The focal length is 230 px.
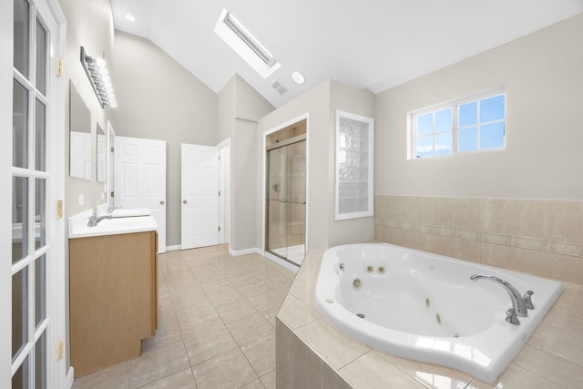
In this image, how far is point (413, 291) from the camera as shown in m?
2.04

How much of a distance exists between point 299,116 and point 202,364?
2601mm

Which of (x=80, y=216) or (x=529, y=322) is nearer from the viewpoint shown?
(x=529, y=322)

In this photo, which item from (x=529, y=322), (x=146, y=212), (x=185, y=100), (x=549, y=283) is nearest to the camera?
(x=529, y=322)

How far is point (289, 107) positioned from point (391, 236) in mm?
2084

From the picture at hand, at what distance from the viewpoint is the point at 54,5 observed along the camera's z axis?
113cm

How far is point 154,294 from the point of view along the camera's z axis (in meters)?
1.64

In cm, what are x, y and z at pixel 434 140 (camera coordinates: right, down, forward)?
(150, -57, 242)

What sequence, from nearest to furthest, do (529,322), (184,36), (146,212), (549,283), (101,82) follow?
1. (529,322)
2. (549,283)
3. (101,82)
4. (146,212)
5. (184,36)

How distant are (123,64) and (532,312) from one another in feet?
18.1

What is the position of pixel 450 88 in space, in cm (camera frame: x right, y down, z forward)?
(152, -101, 220)

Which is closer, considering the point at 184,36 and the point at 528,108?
the point at 528,108

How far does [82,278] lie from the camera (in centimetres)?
140

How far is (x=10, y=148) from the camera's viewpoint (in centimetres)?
76

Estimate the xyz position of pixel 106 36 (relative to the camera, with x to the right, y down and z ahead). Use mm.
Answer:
(-2150, -1828, 2672)

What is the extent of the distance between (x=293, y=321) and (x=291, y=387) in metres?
0.27

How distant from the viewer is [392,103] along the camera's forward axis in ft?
8.76

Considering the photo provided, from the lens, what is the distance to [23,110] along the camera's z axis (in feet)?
3.01

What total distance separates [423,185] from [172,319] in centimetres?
272

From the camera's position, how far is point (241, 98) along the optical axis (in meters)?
3.77

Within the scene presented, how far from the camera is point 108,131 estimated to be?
10.3ft

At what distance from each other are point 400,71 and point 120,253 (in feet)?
9.82

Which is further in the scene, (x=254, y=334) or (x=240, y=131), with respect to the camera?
(x=240, y=131)
